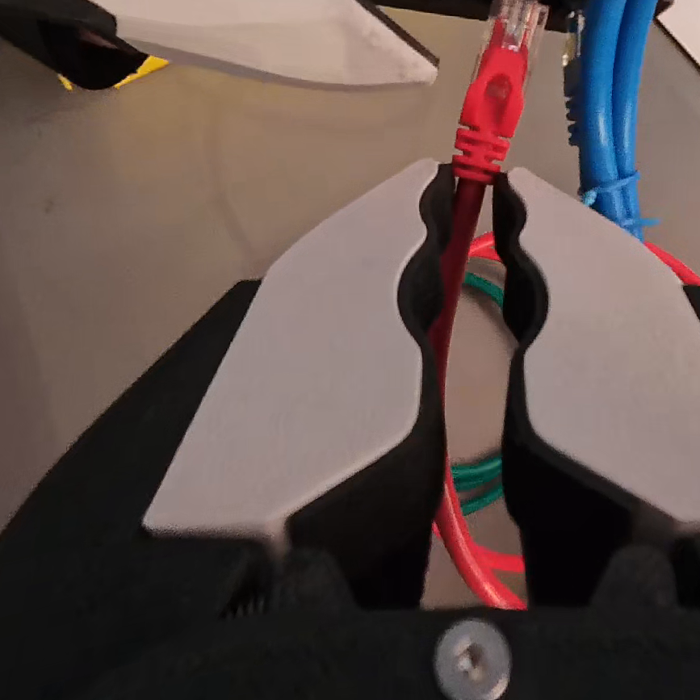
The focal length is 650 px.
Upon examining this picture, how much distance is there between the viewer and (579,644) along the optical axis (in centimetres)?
5.5

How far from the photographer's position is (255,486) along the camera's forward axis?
0.075 metres

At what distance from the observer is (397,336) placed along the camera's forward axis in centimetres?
8.8

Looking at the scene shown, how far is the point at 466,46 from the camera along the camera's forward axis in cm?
37.9

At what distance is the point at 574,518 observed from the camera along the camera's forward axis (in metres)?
0.071
